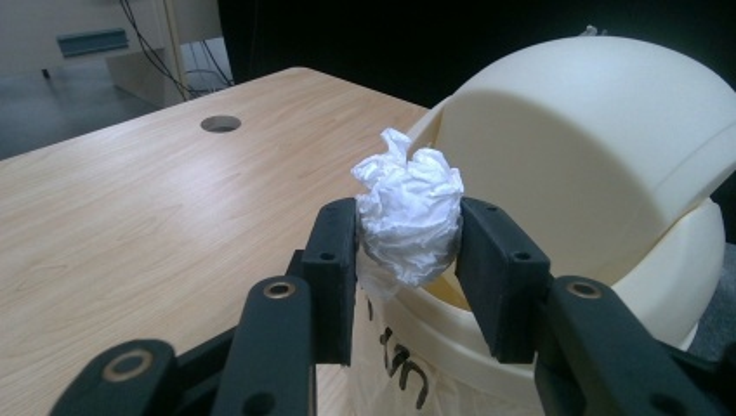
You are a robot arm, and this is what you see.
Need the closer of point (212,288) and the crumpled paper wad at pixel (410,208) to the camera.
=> the crumpled paper wad at pixel (410,208)
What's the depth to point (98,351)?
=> 23.7cm
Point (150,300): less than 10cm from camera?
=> nope
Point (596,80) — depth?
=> 11.7cm
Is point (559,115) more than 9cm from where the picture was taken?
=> yep
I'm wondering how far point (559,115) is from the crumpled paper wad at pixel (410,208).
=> 6.1cm
